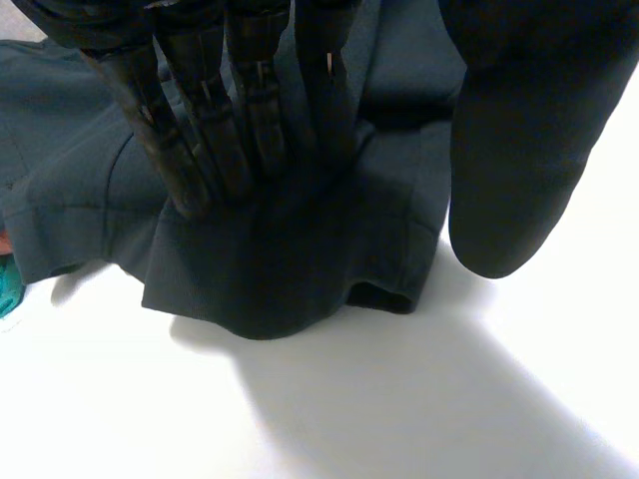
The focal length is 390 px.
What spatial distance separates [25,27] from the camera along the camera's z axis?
59.2cm
